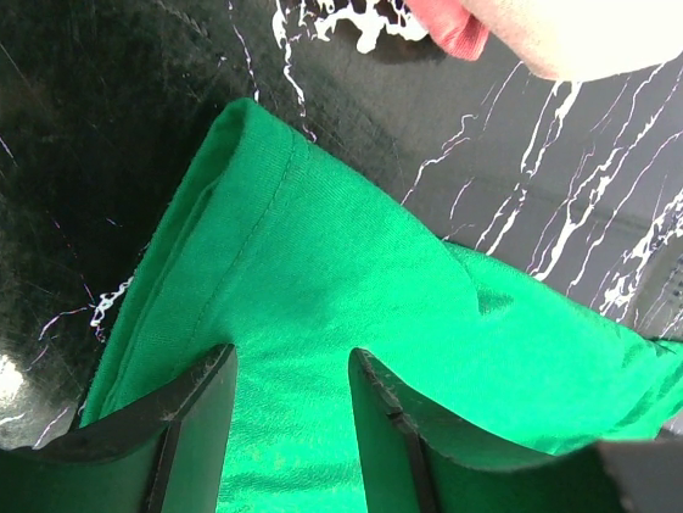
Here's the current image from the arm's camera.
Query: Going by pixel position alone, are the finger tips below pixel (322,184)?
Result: yes
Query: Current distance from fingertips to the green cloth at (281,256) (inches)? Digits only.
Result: 1.3
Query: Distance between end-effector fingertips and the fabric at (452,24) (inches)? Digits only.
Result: 4.2
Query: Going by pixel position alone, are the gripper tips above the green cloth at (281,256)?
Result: no
